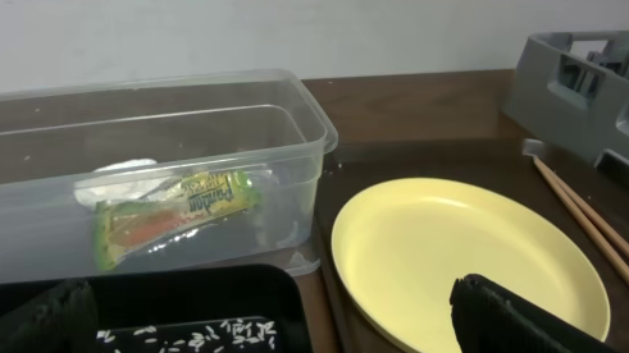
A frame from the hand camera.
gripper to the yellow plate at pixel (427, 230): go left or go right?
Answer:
Right.
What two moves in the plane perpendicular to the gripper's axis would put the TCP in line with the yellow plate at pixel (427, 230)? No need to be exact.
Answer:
Right by 13 cm, down by 14 cm.
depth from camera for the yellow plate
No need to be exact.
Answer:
35 cm.
